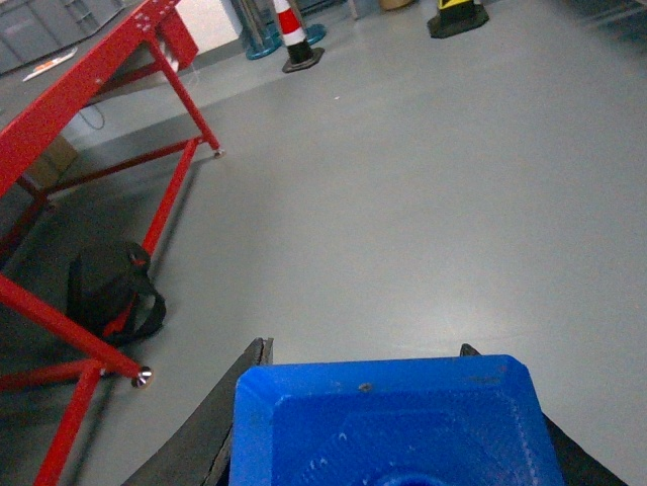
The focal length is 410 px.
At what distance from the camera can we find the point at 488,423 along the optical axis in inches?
2.45

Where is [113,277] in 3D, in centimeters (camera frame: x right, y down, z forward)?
(-74.0, 8.9, 136.8)

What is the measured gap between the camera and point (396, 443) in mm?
60

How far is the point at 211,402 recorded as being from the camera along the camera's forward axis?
7.4 cm

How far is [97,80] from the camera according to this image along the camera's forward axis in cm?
146.9

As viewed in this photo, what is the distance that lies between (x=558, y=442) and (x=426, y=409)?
0.023 metres

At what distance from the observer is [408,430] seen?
0.062 m

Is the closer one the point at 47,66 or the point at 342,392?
the point at 342,392

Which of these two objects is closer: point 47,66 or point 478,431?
point 478,431

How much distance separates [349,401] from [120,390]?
1616 mm

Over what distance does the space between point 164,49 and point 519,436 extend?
8.161ft

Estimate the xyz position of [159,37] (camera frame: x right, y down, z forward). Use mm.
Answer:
(-898, -1114, 2093)

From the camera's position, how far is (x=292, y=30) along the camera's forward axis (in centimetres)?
271.7

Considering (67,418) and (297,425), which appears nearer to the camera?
(297,425)

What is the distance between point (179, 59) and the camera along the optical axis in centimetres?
217.2

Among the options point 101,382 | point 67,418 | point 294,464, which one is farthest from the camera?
point 101,382

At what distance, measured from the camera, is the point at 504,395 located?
0.064m

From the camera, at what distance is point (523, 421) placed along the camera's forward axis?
62 mm

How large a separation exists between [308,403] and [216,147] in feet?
8.041

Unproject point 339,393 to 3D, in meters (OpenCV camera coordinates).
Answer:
(0.001, 0.022, 0.062)

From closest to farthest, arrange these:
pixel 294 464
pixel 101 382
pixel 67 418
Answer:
pixel 294 464
pixel 67 418
pixel 101 382

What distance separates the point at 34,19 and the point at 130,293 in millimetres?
1304
